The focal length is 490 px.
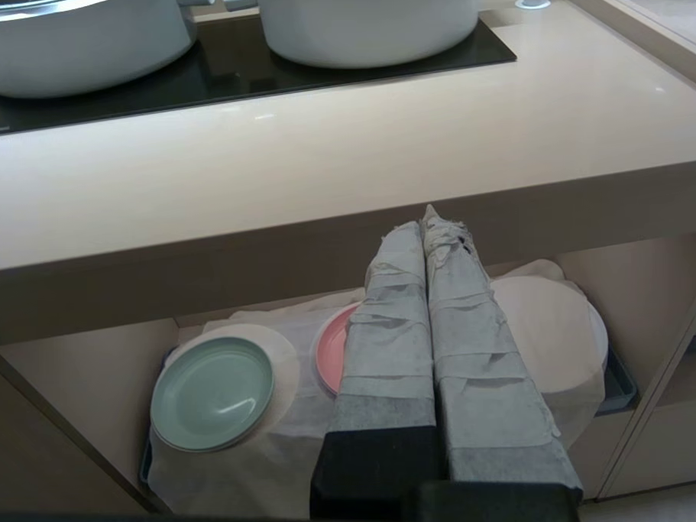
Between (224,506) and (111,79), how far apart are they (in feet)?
2.099

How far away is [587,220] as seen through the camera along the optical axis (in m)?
0.456

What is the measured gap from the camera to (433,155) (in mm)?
474

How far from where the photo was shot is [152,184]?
499 millimetres

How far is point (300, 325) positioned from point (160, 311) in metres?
0.425

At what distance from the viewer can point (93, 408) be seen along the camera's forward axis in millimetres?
678

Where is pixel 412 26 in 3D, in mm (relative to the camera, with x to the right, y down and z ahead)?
(81, -291, 603)

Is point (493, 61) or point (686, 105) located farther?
point (493, 61)

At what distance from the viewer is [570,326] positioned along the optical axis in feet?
2.624

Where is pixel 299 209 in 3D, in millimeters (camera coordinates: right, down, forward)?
(-43, -45, 436)

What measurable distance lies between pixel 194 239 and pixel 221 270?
0.134 feet

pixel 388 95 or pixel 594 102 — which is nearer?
pixel 594 102

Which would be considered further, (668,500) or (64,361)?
(668,500)

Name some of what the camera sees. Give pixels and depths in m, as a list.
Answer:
- mint green plate (212, 393): 0.792 m
- white cloth (289, 443): 0.738 m

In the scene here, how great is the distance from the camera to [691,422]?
2.686 ft

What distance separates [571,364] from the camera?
0.751m

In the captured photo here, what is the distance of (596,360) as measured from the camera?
0.745 metres

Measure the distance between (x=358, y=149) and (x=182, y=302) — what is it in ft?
0.749
